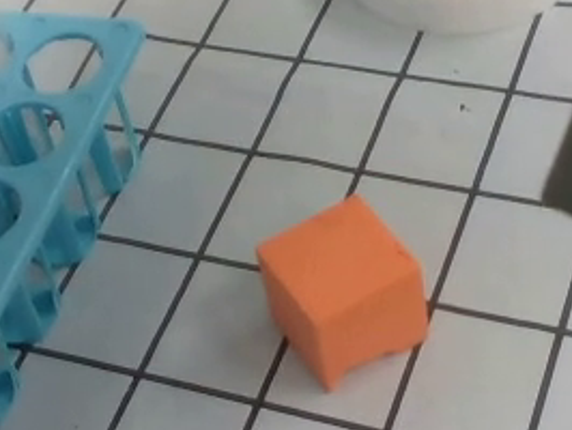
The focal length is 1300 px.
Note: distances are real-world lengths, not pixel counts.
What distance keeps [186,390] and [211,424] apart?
1.6 cm

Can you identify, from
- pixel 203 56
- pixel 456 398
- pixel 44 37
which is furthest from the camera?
pixel 203 56

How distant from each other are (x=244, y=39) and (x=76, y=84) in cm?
6.5

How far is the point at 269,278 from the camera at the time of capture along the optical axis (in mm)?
379

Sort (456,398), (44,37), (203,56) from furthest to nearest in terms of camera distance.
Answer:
(203,56) → (44,37) → (456,398)

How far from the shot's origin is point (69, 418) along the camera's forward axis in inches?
15.45

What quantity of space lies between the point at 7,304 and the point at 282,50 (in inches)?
6.73

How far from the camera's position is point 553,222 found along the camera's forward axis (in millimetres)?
417

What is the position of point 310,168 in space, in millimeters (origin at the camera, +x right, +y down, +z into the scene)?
(8, -16, 448)

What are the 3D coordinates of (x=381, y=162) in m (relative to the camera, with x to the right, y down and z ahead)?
(0.033, -0.018, 0.445)

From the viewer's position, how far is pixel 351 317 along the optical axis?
36.4cm

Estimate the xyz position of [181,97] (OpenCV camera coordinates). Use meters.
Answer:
(-0.038, -0.043, 0.481)

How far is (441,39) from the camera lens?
0.482 m

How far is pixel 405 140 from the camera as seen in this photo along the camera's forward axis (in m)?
0.450

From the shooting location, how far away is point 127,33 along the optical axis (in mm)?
429

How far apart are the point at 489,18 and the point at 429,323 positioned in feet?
0.461

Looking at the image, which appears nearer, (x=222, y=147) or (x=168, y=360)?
(x=168, y=360)

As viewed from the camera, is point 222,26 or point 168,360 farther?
point 222,26

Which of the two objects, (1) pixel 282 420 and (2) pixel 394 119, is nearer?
(1) pixel 282 420

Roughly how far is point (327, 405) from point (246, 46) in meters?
0.167

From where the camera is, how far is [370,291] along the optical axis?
362mm

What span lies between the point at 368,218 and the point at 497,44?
0.417 feet

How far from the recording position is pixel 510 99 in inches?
17.96
